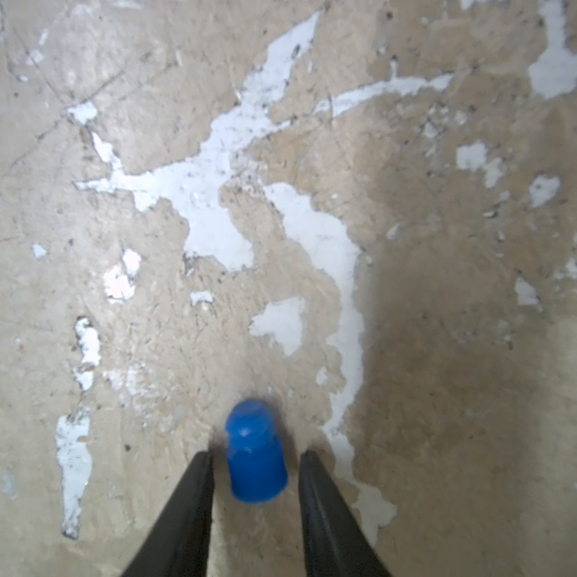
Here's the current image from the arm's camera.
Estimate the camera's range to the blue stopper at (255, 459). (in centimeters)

8.6 cm

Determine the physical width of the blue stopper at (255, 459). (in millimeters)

15 mm

